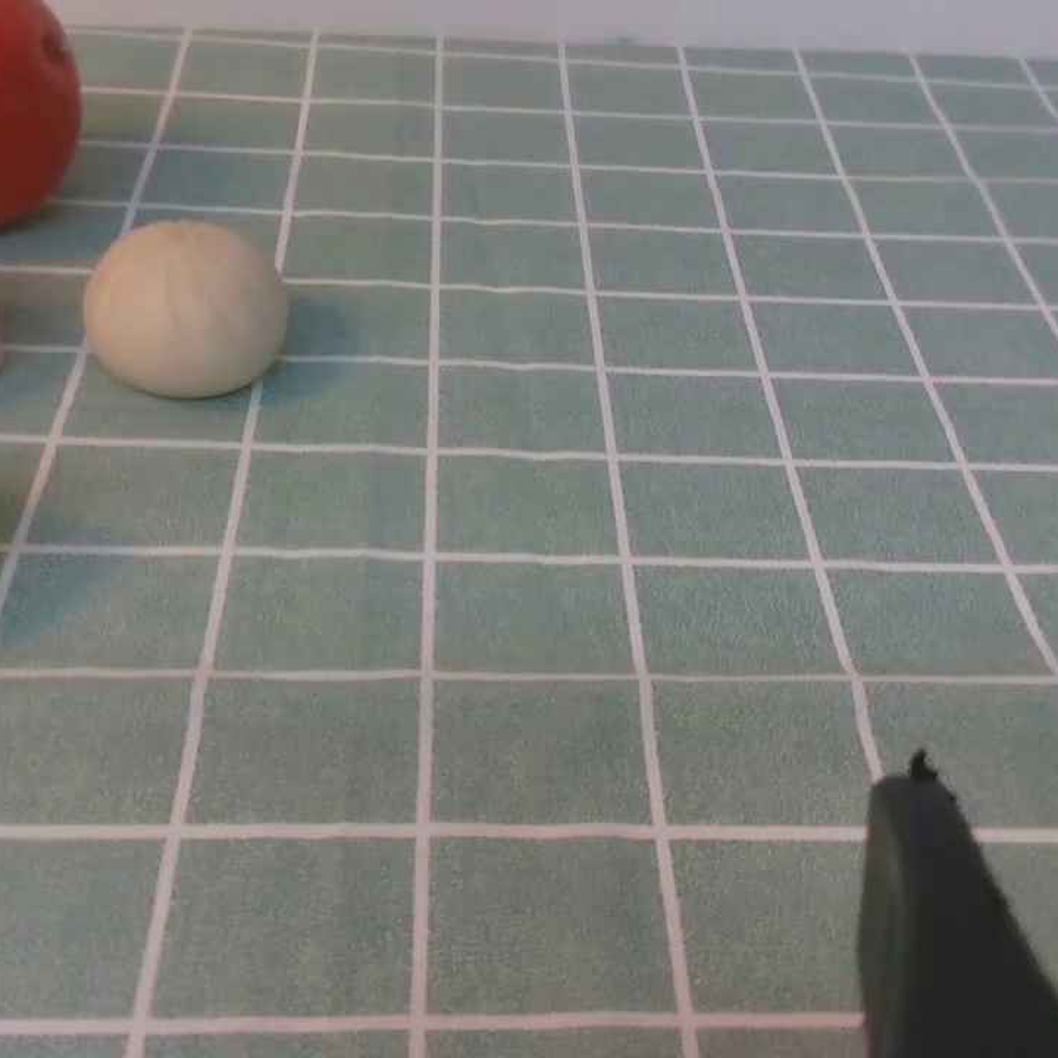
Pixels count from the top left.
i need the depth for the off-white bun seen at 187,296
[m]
0.343 meters.
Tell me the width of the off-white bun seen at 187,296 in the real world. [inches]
2.0 inches.
